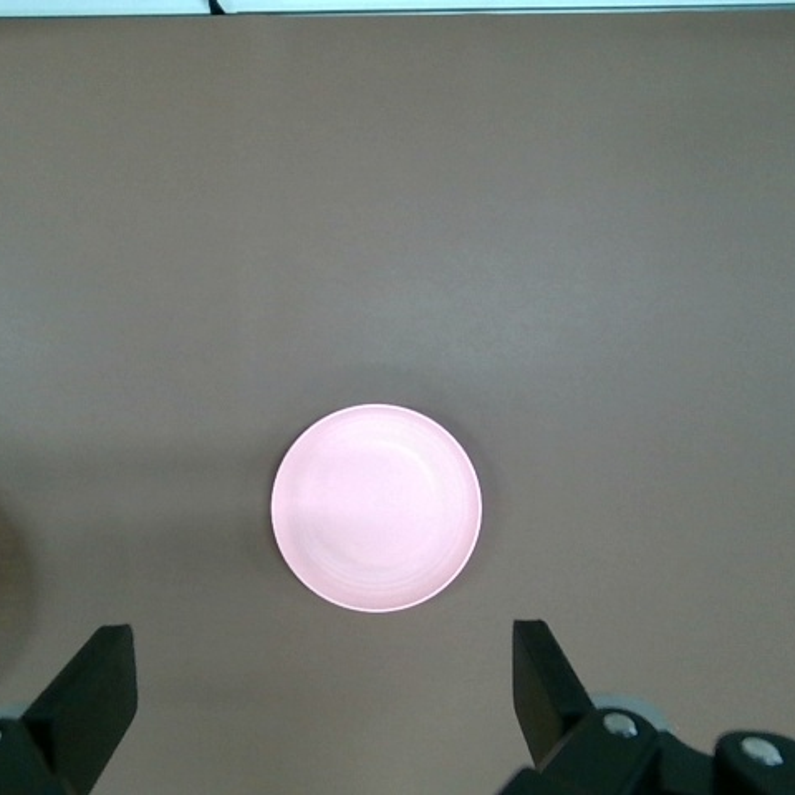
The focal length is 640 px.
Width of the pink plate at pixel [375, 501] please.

about 197 millimetres

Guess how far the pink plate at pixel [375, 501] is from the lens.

about 617 millimetres

